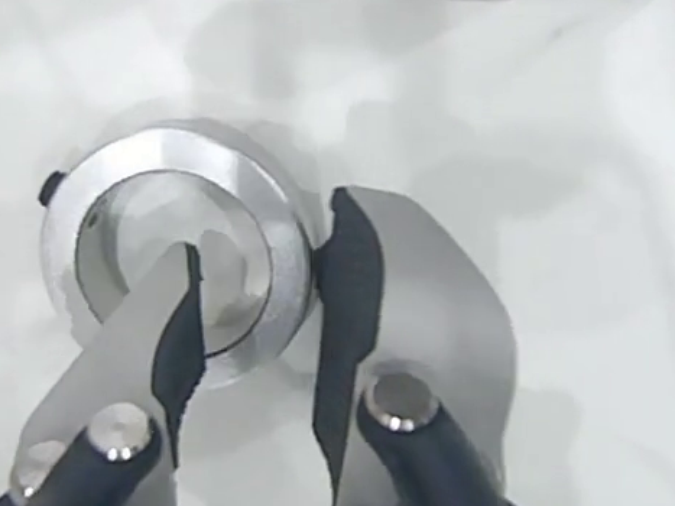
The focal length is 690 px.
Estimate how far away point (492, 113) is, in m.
0.121
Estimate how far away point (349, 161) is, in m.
0.128
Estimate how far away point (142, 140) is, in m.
0.120
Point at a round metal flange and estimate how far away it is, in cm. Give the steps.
Location: (171, 182)
Edge pixels: (47, 199), (312, 286)
Apparent span = √((312 - 47)² + (286 - 199)²) = 279 px
Real span ≈ 5.1 cm
Depth = focal length · real span / apparent span = 690 · 5.1 / 279 = 12.6 cm
